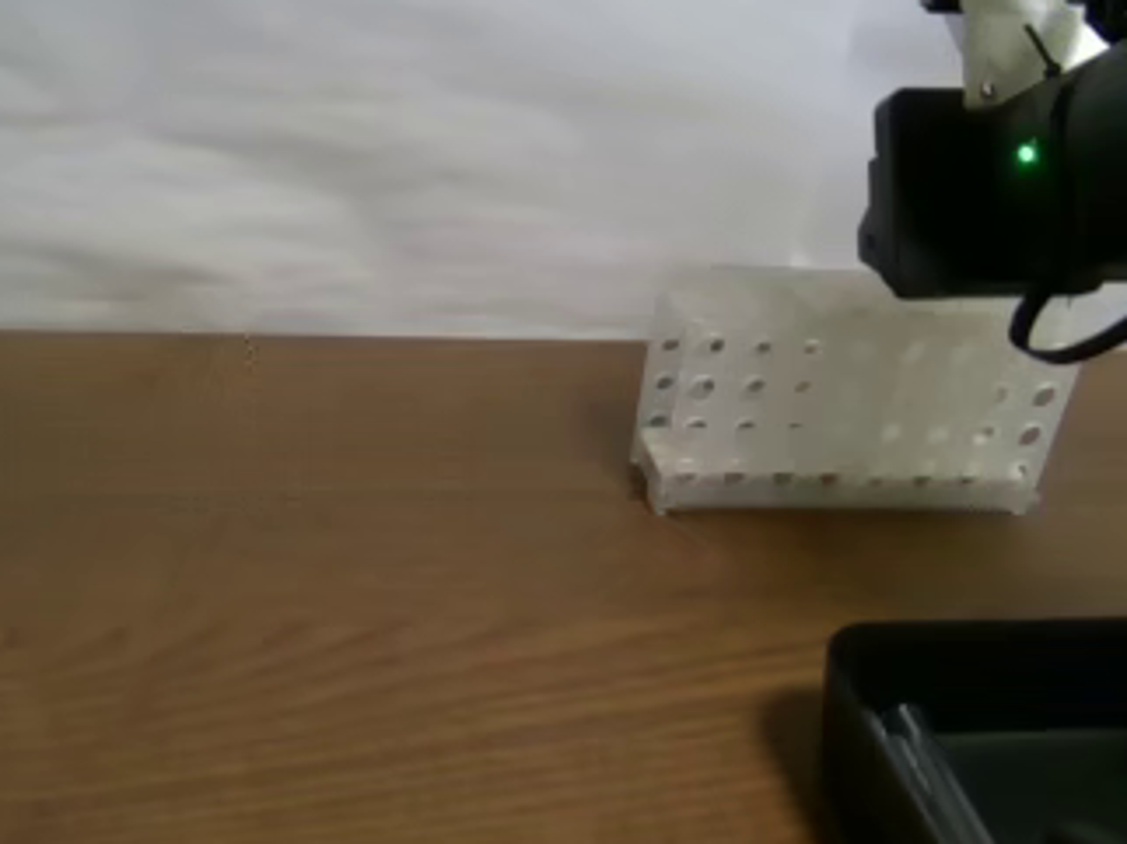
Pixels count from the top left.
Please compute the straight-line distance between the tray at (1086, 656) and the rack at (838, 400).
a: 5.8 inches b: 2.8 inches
a
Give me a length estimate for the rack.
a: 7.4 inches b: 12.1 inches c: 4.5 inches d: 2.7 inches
a
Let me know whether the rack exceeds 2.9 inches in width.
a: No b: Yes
b
